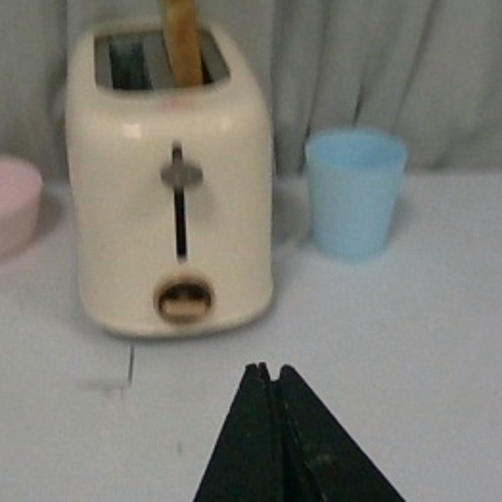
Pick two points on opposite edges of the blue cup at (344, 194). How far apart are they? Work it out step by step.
True size ~ 6.6 cm
Opposite edges: (309, 194), (397, 194)
Apparent size = 397 - 309 = 88 px
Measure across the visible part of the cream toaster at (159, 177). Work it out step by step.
True size ~ 12.5 cm
Opposite edges: (71, 182), (272, 171)
Apparent size = sqrt((272 - 71)**2 + (182 - 171)**2) = 201 px
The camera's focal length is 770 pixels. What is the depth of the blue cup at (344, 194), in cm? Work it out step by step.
Distance = focal length * true size / apparent size = 770 * 6.6 / 88 = 57.8 cm
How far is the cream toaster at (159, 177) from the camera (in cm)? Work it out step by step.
Distance = focal length * true size / apparent size = 770 * 12.5 / 201 = 47.9 cm
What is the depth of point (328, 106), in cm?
67.1
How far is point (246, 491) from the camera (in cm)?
7.4
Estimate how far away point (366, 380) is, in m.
0.479
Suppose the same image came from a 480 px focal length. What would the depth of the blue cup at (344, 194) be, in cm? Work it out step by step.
Distance = focal length * true size / apparent size = 480 * 6.6 / 88 = 36.0 cm
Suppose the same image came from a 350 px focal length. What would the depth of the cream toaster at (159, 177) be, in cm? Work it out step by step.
Distance = focal length * true size / apparent size = 350 * 12.5 / 201 = 21.8 cm
